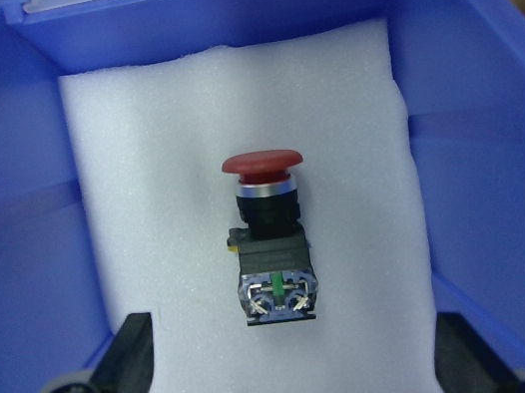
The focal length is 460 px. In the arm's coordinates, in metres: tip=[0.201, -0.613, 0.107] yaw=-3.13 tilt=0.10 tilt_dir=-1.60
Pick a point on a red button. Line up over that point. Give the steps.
Red button: pixel (264, 166)
Spot straight below the gripper: (289, 279)
Offset right in the image: about -0.010 m
Offset up in the image: about 0.052 m
Image right, in the arm's axes = (cos(yaw), sin(yaw)) = (cos(-3.13), sin(-3.13)) = (-1.000, -0.012)
Image up, in the arm's axes = (-sin(yaw), cos(yaw)) = (0.012, -1.000)
Move = offset right * image right + offset up * image up = -0.010 * (-1.000, -0.012) + 0.052 * (0.012, -1.000) = (0.011, -0.052) m
Goal = tip + move = (0.201, -0.613) + (0.011, -0.052) = (0.212, -0.665) m
Length of the move = sqrt(0.011^2 + (-0.052)^2) = 0.053 m
Lined up already (within 0.02 m)? 0.053 >= 0.02, so no
